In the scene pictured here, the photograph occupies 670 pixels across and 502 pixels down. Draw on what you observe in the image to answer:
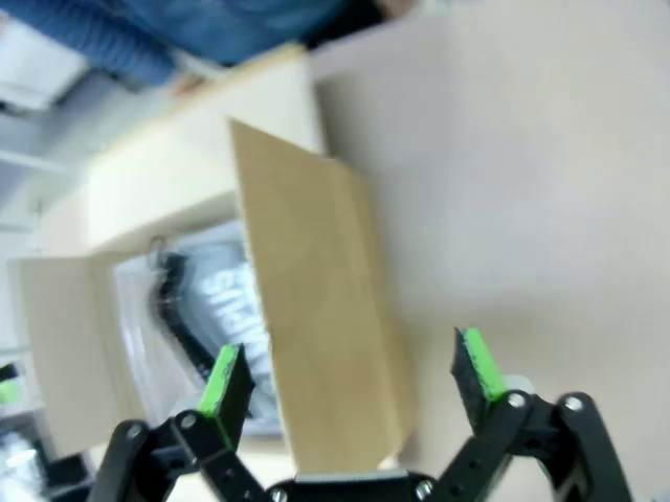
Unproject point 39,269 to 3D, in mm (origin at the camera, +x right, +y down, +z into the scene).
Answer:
(-392, 12, 398)

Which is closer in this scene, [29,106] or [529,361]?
[529,361]

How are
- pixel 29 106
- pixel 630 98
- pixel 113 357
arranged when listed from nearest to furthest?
pixel 630 98 → pixel 113 357 → pixel 29 106

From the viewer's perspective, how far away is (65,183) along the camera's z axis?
76.14 inches

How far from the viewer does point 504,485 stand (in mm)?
340

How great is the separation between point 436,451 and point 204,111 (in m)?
0.427

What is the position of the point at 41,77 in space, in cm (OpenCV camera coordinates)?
(-183.5, -113.8, 166.7)

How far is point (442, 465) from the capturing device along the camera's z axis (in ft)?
1.211

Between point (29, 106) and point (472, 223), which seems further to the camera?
point (29, 106)

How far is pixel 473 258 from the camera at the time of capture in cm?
35.8

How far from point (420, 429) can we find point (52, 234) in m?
0.782

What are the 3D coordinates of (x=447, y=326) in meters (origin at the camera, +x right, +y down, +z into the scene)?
(0.112, 0.067, 0.368)

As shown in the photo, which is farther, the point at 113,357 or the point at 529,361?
the point at 113,357

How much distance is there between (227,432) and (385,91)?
37.4cm

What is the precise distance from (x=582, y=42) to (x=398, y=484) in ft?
1.455

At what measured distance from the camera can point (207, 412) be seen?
105 mm

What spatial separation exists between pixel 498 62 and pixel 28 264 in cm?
61.6

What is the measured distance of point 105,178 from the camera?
0.410 meters

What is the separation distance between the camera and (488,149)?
13.71 inches

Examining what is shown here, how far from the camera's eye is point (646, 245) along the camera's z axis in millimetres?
287

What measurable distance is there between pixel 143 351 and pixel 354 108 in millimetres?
412

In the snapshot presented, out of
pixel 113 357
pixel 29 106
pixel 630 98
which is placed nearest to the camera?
pixel 630 98

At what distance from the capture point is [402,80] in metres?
0.378
